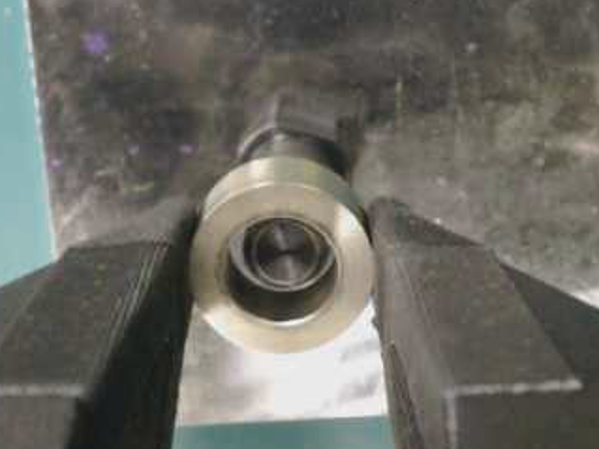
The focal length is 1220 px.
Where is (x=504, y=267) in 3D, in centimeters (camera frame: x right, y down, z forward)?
(2.0, 0.4, 12.1)

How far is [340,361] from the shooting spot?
0.732 ft

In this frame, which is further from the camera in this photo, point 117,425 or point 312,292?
point 312,292

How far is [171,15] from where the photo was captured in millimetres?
206

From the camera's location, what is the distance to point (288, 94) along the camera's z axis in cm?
21.0

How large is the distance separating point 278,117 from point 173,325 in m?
0.072

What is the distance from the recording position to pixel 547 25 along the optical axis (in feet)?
0.677

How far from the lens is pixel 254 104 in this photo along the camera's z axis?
8.28 inches

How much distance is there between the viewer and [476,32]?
0.207 meters

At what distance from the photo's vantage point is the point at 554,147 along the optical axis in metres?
0.212

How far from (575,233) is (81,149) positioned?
0.088m

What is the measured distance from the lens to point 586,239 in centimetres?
21.7

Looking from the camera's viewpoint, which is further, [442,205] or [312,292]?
[442,205]

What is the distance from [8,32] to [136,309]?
13.1 cm

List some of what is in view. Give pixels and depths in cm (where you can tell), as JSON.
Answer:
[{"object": "silver washer", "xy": [276, 320], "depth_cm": 15.6}, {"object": "dark shaft", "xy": [303, 149]}]

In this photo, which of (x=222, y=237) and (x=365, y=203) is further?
(x=365, y=203)

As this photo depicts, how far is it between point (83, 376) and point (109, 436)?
1.4 cm

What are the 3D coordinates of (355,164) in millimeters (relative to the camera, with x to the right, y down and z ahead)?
(10, -10, 213)
